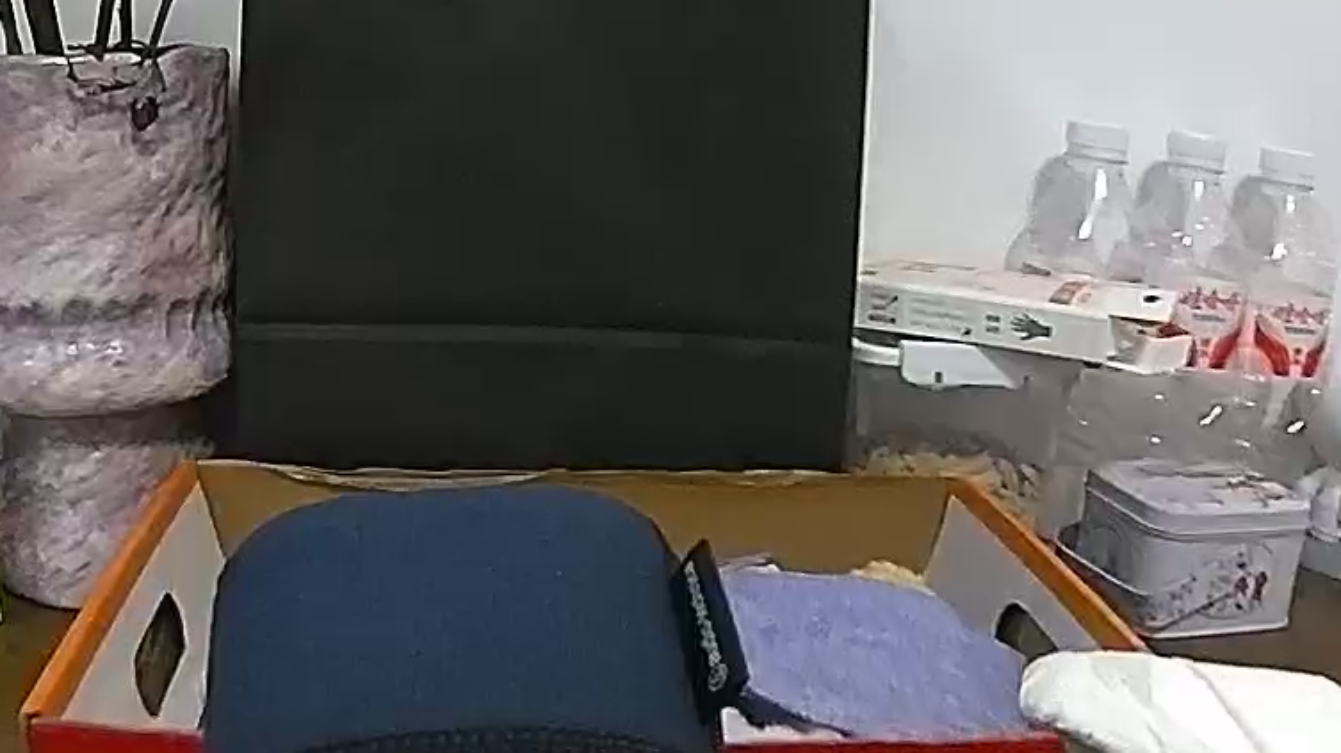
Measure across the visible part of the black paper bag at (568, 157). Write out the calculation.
Real size ≈ 25.0 cm
Opposite edges: (236, 146), (859, 167)
Size in pixels = √((859 − 236)² + (167 − 146)²) = 623 px
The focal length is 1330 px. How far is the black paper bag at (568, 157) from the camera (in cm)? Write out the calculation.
Depth = focal length × real size / size in pixels = 1330 × 25.0 / 623 = 53.4 cm
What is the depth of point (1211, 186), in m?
0.603
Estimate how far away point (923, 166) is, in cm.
62.6
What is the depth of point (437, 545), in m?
0.172
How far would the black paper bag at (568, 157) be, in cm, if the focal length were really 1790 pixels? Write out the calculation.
Depth = focal length × real size / size in pixels = 1790 × 25.0 / 623 = 71.8 cm
